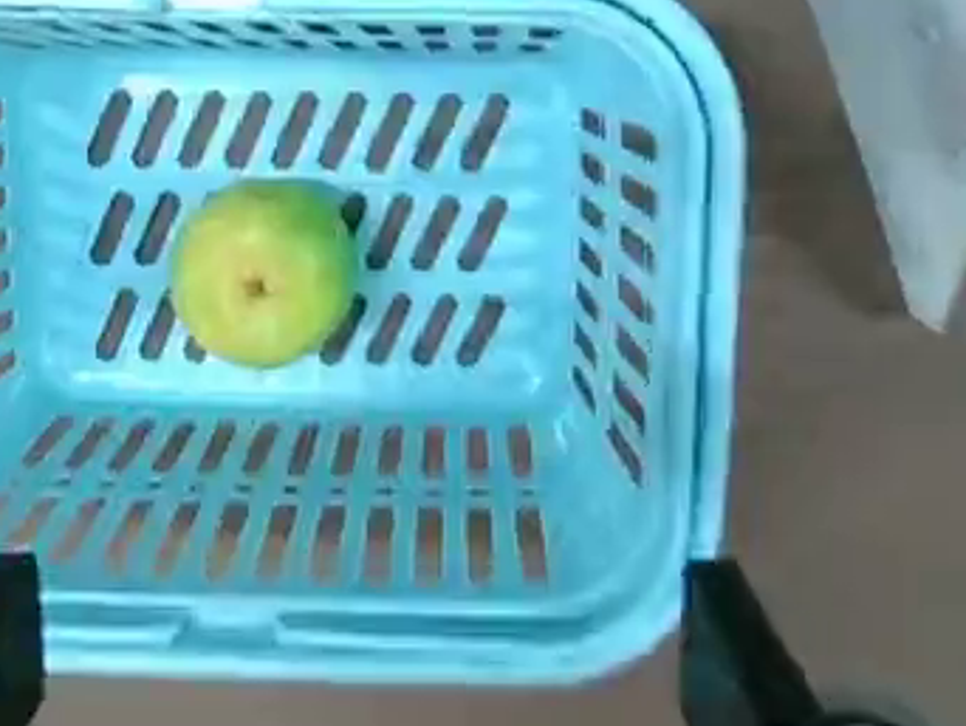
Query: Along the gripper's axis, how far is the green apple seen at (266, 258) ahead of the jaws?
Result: 29.5 centimeters
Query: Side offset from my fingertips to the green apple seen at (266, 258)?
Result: left: 6.2 centimeters
